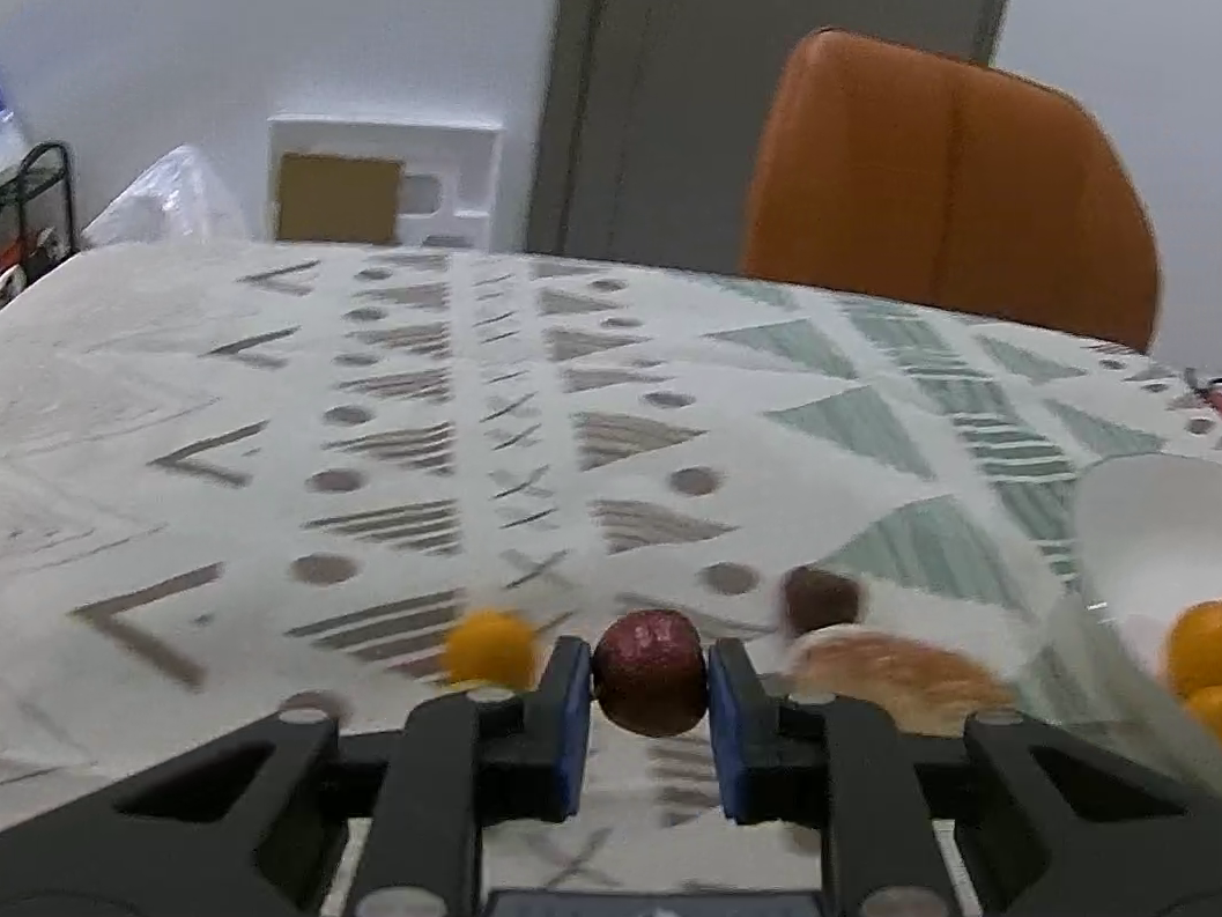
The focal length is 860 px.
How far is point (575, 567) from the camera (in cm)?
26.2
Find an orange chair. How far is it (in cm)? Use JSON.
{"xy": [954, 193], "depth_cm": 78.3}
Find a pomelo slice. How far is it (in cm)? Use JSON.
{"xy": [896, 679], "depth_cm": 22.8}
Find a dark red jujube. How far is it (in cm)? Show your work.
Pixel: (650, 673)
Edges: (649, 609), (649, 738)
Apparent size = 738 − 609 = 129 px
Physical size ≈ 2.2 cm
Distance = focal length × physical size ÷ apparent size = 860 × 2.2 ÷ 129 = 14.7 cm
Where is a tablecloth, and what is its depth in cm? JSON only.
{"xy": [87, 517], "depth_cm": 23.7}
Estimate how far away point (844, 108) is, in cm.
69.2
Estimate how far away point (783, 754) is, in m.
0.101
